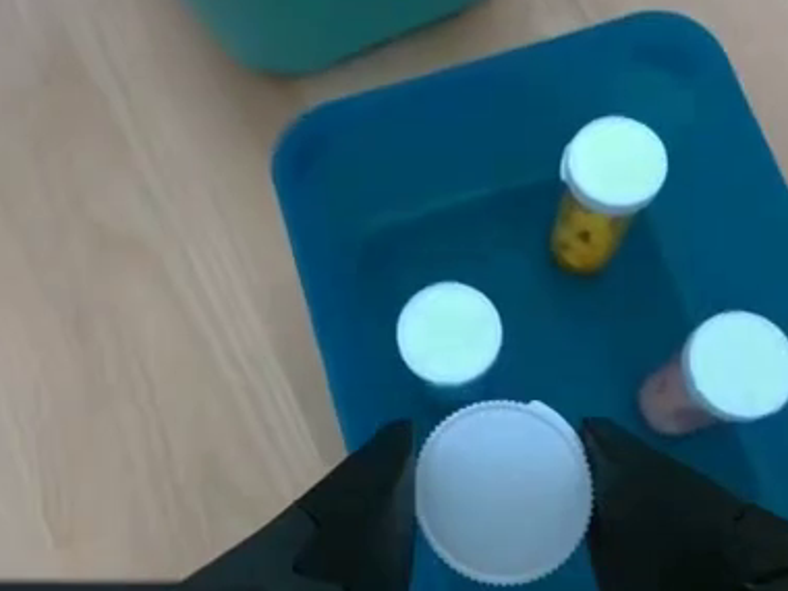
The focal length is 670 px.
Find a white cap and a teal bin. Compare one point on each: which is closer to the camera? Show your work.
White cap: pixel (500, 469), depth ≈ 9.8 cm
Teal bin: pixel (297, 7), depth ≈ 21.6 cm
Comparison: 9.8 < 21.6
Answer: white cap
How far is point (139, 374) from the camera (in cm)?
23.3
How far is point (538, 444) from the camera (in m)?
0.099
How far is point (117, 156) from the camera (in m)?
0.256
